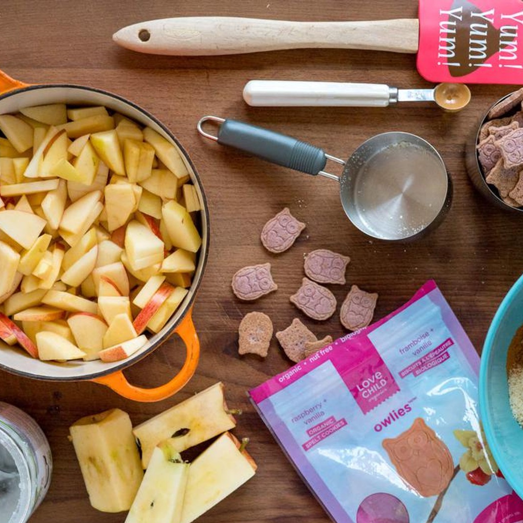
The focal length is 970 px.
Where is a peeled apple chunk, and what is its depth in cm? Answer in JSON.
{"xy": [187, 423], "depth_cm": 68.0}
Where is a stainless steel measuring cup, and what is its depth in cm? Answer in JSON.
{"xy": [367, 177], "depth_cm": 68.5}
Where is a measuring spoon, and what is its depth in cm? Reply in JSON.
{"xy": [350, 95], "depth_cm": 67.2}
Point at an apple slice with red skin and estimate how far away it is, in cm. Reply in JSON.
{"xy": [13, 331], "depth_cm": 64.1}
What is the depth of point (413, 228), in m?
0.676
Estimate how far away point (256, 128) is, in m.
0.669
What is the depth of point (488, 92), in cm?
69.2
